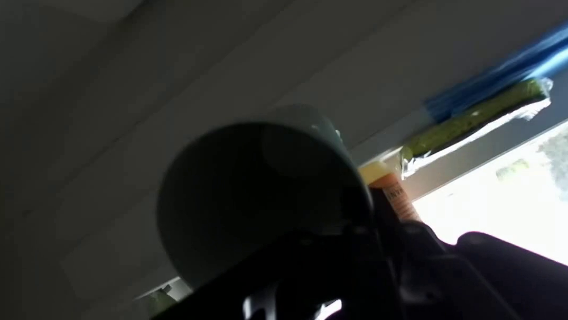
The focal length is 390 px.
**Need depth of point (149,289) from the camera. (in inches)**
The camera is 17.5 inches from point (149,289).

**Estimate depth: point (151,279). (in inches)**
The depth is 17.4 inches.

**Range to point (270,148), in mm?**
It's 234 millimetres away.

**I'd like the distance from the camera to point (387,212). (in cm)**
It's roughly 13.9 centimetres from the lens.

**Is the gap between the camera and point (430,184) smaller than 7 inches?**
No

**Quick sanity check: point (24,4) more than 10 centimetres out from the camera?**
Yes

